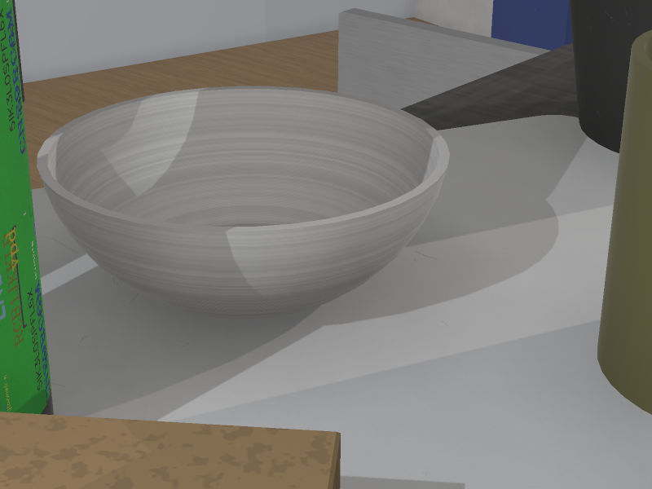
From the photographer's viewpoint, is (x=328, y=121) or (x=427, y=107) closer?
(x=328, y=121)

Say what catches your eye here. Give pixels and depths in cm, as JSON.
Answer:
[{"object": "bowl", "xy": [244, 183], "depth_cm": 41.4}]

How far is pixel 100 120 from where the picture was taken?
0.39 m

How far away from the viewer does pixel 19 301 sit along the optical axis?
26.6cm

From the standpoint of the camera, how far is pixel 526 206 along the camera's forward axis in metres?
0.43

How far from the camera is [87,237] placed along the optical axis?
1.083 ft

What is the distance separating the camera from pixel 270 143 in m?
0.42

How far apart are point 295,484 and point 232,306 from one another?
109 millimetres

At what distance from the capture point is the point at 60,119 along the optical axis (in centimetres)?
321.6

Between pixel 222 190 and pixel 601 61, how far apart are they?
0.16 meters

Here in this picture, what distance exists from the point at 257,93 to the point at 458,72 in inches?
61.76

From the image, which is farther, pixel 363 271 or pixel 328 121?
pixel 328 121

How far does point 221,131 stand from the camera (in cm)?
41.5

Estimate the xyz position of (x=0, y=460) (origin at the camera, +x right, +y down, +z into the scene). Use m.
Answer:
(-0.062, 0.041, 0.236)

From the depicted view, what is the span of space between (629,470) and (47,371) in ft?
0.46

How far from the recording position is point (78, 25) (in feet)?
11.57

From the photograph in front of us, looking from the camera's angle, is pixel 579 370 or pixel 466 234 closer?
pixel 579 370

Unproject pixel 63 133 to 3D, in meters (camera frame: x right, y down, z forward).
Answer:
(-0.079, -0.034, 0.374)
